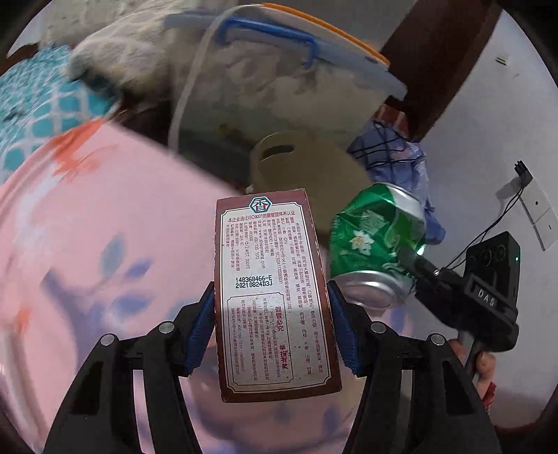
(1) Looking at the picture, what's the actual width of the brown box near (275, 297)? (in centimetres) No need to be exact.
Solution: The brown box near (275, 297): about 6 cm.
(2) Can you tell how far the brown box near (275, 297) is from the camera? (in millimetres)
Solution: 101 mm.
